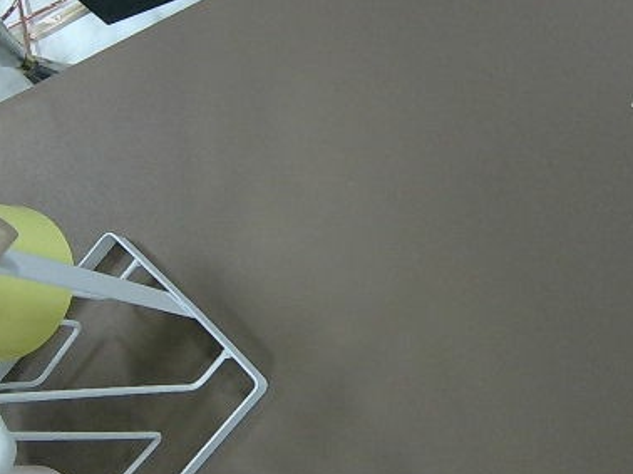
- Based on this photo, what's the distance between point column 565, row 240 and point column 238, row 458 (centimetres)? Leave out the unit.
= 20.5
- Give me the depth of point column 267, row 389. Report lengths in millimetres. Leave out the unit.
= 423
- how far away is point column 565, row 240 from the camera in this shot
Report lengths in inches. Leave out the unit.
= 15.4
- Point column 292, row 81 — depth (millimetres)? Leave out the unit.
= 456
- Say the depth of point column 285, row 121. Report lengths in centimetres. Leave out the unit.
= 45.2
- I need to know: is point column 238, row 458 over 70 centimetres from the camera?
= No.
